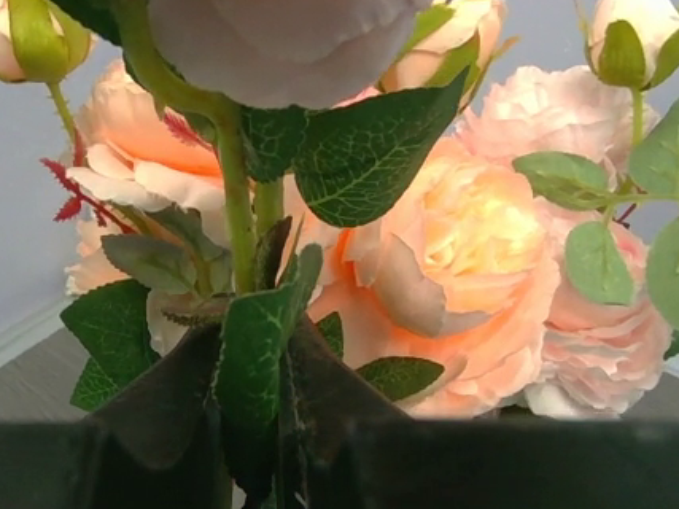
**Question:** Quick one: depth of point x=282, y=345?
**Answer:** Around 108 mm.

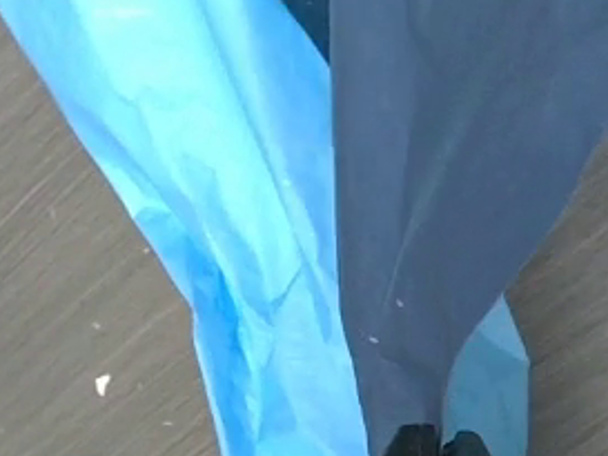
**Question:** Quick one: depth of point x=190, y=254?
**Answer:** Around 413 mm.

